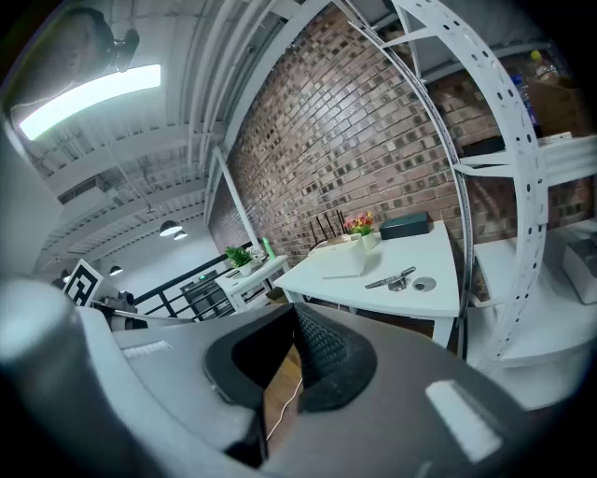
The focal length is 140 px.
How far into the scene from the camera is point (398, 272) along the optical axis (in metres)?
0.402

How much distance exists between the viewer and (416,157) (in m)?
0.520

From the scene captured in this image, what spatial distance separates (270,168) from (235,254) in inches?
35.10

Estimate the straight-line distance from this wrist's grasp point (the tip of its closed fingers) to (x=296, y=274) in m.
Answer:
0.677

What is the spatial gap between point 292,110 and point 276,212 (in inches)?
38.87

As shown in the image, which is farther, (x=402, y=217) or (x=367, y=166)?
(x=367, y=166)

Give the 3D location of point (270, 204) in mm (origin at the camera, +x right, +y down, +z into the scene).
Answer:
(-311, -353, 1572)

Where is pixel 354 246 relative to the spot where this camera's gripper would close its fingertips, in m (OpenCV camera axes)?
(0.205, -0.015, 0.357)

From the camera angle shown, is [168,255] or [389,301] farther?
[168,255]

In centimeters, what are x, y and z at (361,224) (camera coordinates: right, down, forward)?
(29.5, -5.2, 61.5)

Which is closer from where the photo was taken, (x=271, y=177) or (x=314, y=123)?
(x=314, y=123)

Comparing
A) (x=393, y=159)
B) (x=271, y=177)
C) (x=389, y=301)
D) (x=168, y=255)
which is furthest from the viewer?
(x=168, y=255)

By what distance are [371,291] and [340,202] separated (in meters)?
0.696

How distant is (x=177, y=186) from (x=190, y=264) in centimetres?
288.7

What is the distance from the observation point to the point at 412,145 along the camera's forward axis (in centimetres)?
50.6

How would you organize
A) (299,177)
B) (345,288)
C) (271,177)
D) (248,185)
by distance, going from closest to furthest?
(345,288) < (299,177) < (271,177) < (248,185)

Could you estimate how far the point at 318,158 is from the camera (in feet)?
3.028

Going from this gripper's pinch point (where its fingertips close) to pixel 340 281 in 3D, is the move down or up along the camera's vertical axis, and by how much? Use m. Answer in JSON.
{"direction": "down", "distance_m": 0.124}

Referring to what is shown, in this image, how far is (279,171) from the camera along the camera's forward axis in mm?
1251

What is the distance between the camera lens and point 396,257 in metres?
0.484

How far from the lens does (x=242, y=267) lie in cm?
109.7

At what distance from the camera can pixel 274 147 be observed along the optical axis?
1.159 meters

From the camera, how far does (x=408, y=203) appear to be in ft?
2.101

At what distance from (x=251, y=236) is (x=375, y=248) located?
63.67 inches

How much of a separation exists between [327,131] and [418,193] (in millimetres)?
663

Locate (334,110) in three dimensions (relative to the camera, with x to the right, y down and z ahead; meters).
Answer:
(0.230, -0.775, 0.689)

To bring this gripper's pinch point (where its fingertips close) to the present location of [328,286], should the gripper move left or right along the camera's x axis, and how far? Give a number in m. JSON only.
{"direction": "right", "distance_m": 0.130}
